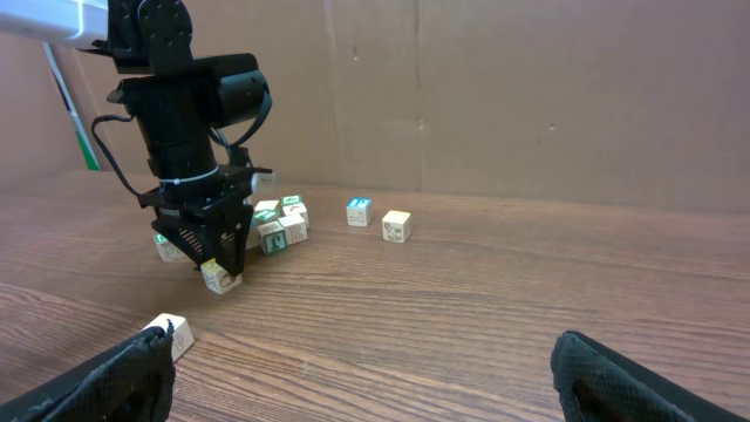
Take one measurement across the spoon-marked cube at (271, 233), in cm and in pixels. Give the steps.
Real span ≈ 4.0 cm
Edges: (269, 222), (276, 252)
Span in the image = √((276 - 269)² + (252 - 222)²) = 31 px
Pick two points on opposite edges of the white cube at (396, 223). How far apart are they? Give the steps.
Real span ≈ 4.0 cm
Edges: (396, 211), (396, 242)
Span in the image = 242 - 211 = 31 px
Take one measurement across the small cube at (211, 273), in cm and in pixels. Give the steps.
Real span ≈ 4.3 cm
Edges: (200, 266), (233, 287)
Span in the image = √((233 - 200)² + (287 - 266)²) = 39 px
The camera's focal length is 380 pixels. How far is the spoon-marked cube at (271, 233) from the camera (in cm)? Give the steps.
Depth = focal length · real span / span in the image = 380 · 4.0 / 31 = 49.0 cm
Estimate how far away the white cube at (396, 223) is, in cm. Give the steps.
Depth = focal length · real span / span in the image = 380 · 4.0 / 31 = 49.0 cm
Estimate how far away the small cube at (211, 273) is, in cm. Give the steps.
Depth = focal length · real span / span in the image = 380 · 4.3 / 39 = 41.9 cm
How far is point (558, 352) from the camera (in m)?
0.094
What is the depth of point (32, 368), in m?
0.348
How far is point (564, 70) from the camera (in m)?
0.504
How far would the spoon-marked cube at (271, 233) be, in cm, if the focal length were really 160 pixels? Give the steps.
Depth = focal length · real span / span in the image = 160 · 4.0 / 31 = 20.6 cm
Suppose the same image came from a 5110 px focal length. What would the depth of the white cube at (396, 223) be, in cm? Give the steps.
Depth = focal length · real span / span in the image = 5110 · 4.0 / 31 = 659.4 cm
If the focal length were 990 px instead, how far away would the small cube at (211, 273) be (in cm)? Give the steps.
Depth = focal length · real span / span in the image = 990 · 4.3 / 39 = 109.2 cm
